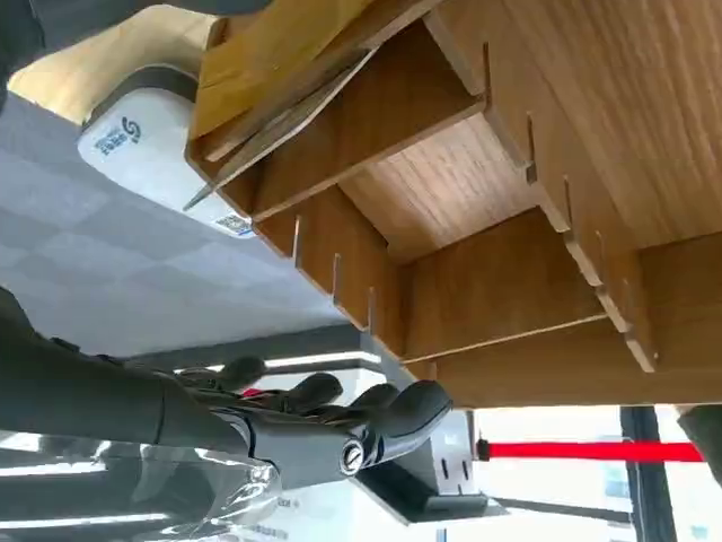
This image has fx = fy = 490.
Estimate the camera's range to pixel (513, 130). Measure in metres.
0.12 m
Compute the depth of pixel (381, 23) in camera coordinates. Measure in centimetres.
11 cm
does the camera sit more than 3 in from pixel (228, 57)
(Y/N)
Y
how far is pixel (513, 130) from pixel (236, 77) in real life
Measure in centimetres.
9 cm
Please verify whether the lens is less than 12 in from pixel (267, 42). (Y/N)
Y
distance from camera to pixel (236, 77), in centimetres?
16 cm
